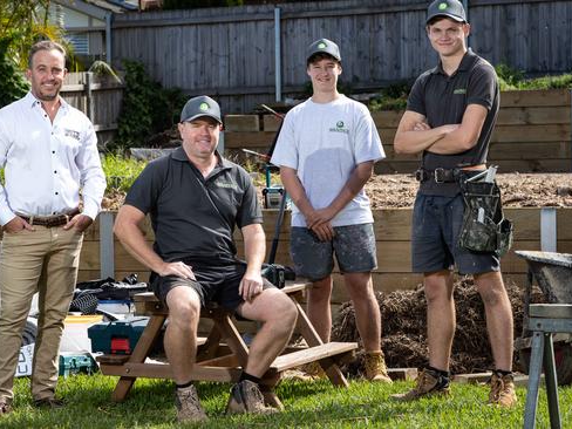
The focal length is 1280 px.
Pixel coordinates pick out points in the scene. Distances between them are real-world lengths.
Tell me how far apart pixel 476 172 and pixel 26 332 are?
3.44 meters

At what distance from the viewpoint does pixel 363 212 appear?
7326mm

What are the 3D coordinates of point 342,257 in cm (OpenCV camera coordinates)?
(32, 24, 729)

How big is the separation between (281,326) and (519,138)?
9.05 meters

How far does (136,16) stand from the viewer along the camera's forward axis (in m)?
21.7

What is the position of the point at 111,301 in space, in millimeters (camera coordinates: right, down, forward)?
(-1217, 610, 8925)

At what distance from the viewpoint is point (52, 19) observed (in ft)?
88.4

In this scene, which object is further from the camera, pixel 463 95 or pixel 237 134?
pixel 237 134

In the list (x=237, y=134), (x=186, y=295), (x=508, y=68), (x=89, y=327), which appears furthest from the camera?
(x=508, y=68)

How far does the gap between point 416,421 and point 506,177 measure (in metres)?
6.83

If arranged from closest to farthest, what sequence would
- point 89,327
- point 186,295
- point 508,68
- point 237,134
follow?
point 186,295, point 89,327, point 237,134, point 508,68

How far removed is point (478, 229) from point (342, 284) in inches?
107

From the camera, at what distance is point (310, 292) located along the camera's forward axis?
24.8 feet

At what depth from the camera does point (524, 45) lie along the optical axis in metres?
19.2

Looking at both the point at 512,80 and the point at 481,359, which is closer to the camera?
the point at 481,359

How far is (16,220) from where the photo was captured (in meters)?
6.53

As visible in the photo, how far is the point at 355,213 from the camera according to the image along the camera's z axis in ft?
23.9

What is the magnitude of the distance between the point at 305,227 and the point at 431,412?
1.53 meters

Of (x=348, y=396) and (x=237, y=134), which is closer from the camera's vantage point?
(x=348, y=396)

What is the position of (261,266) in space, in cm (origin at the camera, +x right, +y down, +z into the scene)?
(-13, 28, 695)

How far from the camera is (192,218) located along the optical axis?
260 inches

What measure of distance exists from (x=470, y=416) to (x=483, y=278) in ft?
2.35

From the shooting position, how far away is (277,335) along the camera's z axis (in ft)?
20.8
